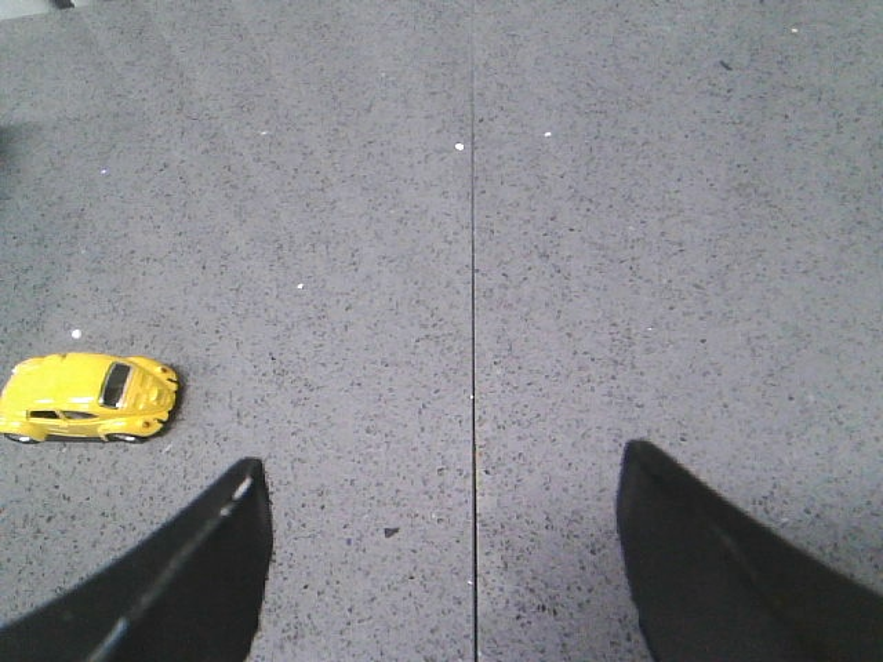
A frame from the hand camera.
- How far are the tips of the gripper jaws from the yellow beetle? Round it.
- Straight-line range from the fingertips to the yellow beetle: 12 inches.
